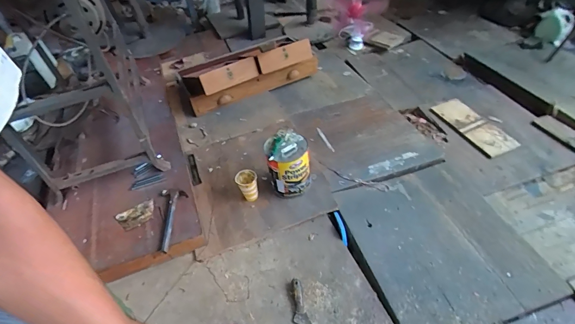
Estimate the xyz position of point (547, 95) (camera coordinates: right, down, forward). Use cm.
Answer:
(166.4, -42.3, 209.7)

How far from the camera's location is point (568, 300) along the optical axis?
103.9 centimetres

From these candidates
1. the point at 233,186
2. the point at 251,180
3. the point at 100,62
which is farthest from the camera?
the point at 233,186

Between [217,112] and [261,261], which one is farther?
[217,112]

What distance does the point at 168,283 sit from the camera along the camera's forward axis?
43.73 inches

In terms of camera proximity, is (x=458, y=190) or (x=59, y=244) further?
(x=458, y=190)

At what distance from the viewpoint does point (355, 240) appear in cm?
117.8

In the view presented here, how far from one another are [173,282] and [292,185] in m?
0.535

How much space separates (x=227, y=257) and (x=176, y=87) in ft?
4.106

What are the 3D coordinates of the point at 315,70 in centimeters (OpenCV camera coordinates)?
(16.4, -53.6, 191.6)

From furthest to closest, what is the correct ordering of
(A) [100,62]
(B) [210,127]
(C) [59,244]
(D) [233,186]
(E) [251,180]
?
(B) [210,127], (D) [233,186], (E) [251,180], (A) [100,62], (C) [59,244]

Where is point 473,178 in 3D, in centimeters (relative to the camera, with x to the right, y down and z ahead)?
(81.5, 7.0, 143.9)

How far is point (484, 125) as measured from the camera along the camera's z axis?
5.444 ft

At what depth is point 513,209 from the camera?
1322 millimetres

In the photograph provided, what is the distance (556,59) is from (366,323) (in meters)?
2.070

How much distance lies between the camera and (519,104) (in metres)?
1.808

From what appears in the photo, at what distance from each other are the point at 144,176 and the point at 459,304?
1.252m

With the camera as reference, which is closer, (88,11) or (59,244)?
(59,244)

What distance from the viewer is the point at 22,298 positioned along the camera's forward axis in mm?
271

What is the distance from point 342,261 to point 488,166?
34.62 inches

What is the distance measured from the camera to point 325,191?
134.6cm

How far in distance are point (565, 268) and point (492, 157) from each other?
566 millimetres

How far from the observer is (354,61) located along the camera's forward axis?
2.159 metres
